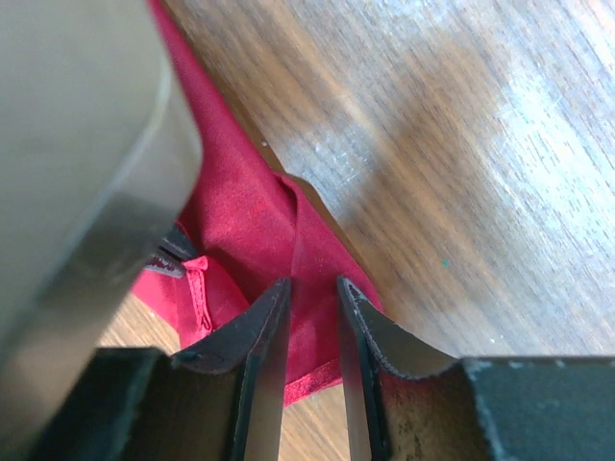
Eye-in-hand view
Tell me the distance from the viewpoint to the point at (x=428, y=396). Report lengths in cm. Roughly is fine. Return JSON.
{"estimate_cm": 4}
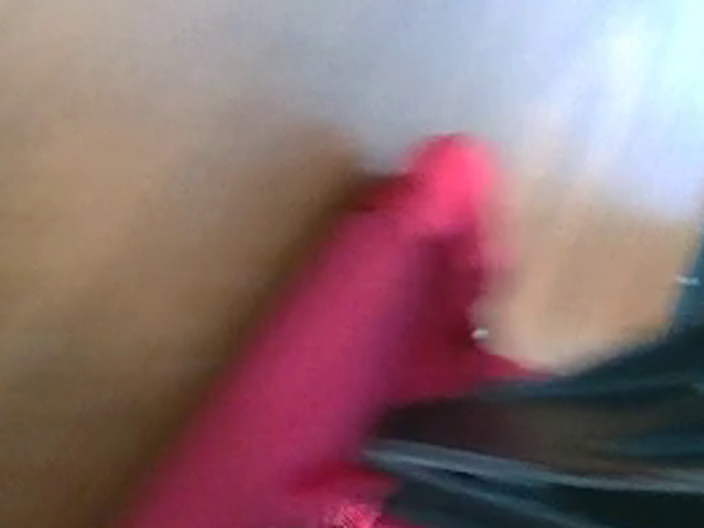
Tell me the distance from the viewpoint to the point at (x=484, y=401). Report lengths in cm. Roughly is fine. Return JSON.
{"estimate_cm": 15}
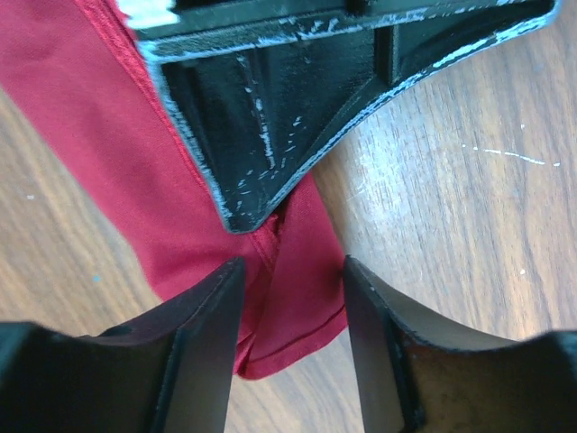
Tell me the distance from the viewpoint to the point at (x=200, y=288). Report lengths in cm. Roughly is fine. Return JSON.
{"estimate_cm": 11}
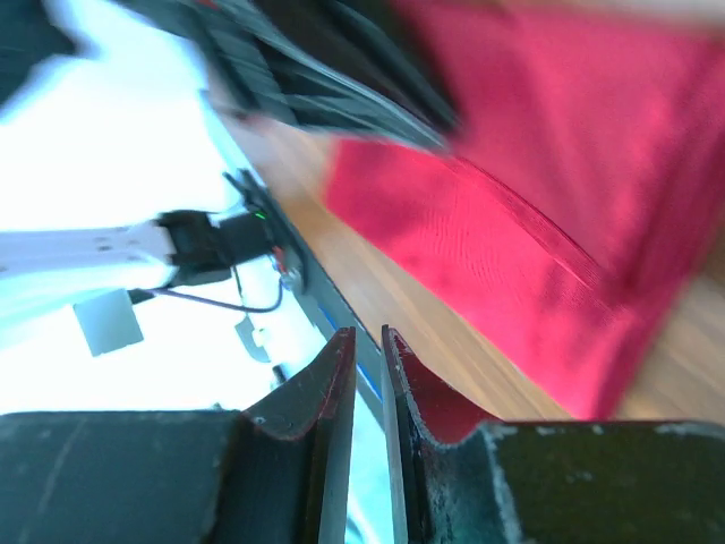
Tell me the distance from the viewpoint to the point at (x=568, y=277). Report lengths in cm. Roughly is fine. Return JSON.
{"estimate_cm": 19}
